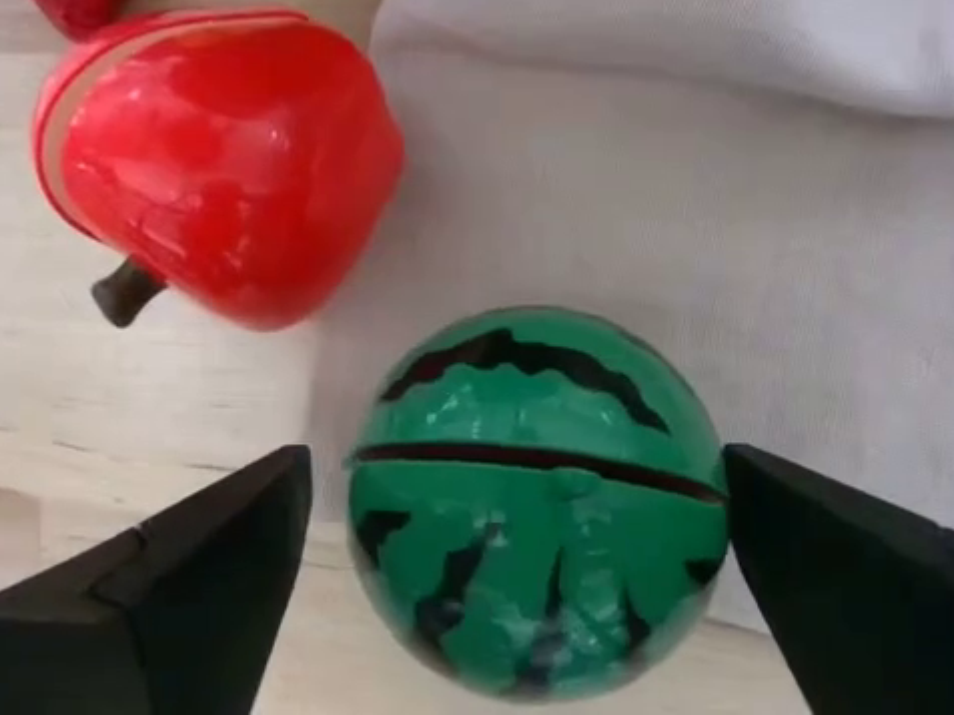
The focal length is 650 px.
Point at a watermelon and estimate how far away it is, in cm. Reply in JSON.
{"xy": [534, 493], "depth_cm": 8.3}
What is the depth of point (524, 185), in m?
0.140
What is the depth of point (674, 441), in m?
0.087
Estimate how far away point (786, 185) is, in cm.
12.7
